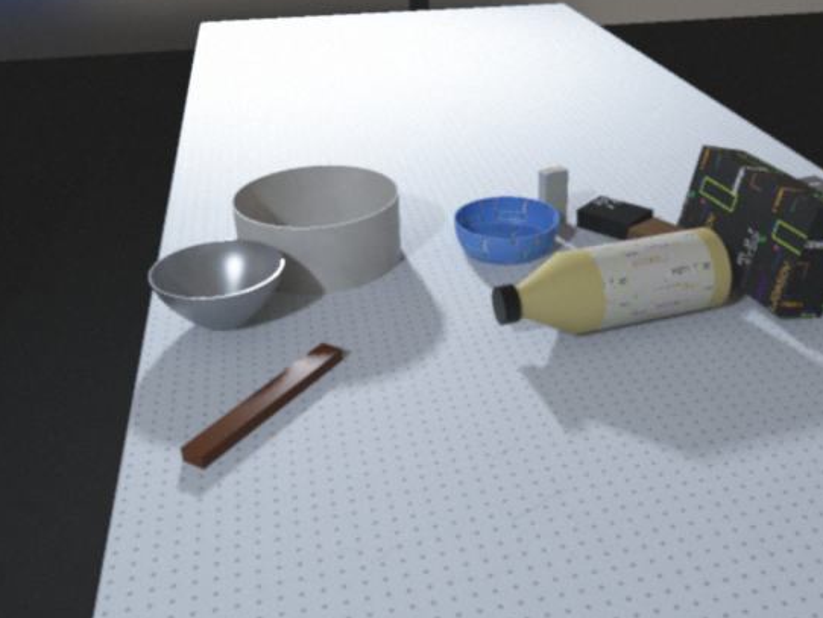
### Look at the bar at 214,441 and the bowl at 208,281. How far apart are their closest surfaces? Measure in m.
0.060

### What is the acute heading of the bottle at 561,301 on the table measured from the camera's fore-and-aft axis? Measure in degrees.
76

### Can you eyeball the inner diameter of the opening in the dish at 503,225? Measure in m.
0.094

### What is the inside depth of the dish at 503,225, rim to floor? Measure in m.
0.026

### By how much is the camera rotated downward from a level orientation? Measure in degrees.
30

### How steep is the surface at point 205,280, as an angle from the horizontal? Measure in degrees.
52

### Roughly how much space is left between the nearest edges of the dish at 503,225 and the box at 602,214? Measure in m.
0.030

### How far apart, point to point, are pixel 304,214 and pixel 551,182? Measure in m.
0.241

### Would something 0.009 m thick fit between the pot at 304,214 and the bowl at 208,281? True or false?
False.

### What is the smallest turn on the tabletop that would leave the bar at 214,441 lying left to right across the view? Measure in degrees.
57

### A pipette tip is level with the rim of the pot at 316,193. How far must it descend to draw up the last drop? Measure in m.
0.060

